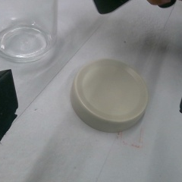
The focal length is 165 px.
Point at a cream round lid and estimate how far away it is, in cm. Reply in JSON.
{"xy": [109, 94], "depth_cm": 17.0}
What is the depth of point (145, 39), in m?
0.262
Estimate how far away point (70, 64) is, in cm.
20.8
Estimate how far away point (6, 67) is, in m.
0.191
